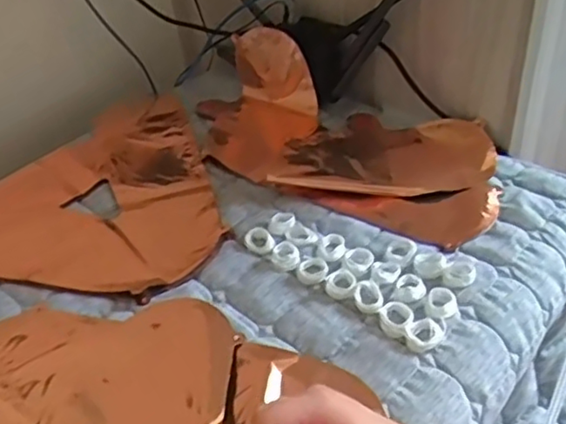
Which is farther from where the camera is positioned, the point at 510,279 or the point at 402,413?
the point at 510,279

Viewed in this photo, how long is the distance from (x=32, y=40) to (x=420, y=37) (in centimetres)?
53.6

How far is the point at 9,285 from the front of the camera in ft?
2.087

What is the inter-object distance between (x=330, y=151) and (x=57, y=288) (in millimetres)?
345

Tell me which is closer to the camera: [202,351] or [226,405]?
[226,405]

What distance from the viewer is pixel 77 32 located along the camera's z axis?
883 mm

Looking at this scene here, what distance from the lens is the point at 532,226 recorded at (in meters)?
0.638

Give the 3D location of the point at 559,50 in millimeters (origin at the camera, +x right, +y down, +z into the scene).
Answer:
(371, -216, 826)

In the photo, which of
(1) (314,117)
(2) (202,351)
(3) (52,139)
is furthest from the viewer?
(3) (52,139)

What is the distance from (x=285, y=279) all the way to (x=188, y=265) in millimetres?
99

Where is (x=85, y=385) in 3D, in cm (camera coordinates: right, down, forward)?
(-16.6, 14.6, 53.6)

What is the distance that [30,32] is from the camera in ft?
2.883

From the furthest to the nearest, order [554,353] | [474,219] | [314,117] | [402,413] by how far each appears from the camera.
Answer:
[314,117] > [554,353] > [474,219] > [402,413]

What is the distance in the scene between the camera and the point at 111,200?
72.0cm

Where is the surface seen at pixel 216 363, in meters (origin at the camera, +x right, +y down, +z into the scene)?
(-0.056, 0.129, 0.535)

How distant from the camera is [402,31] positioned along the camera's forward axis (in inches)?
28.66

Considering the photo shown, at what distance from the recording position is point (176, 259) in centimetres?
63.8

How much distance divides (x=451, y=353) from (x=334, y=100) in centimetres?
38.9

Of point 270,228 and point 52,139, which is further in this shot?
point 52,139

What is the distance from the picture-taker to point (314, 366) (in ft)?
1.723

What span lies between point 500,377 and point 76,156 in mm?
550

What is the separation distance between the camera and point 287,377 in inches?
20.43

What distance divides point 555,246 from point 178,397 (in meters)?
0.392
